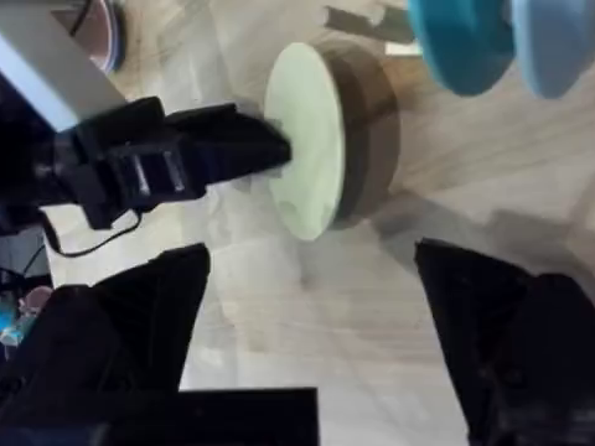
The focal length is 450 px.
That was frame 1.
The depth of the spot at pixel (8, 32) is 288 mm.
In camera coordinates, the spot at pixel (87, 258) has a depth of 715 mm.
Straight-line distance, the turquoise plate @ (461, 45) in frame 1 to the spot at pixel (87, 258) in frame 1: 712 mm.
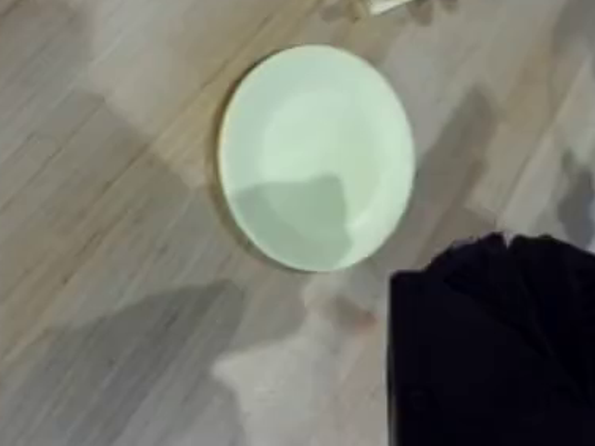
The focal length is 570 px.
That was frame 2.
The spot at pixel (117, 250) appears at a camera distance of 255 mm.
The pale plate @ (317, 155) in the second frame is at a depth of 297 mm.
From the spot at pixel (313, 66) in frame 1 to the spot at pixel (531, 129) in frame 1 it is 116 mm.
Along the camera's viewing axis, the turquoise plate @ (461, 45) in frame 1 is 114 mm out.
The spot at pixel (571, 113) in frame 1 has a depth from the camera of 176 mm.
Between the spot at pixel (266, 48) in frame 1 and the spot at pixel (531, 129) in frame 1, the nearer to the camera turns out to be the spot at pixel (531, 129) in frame 1.
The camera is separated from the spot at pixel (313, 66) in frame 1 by 245 mm.
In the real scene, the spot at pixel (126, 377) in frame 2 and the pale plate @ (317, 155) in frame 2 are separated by 135 mm, point to point.
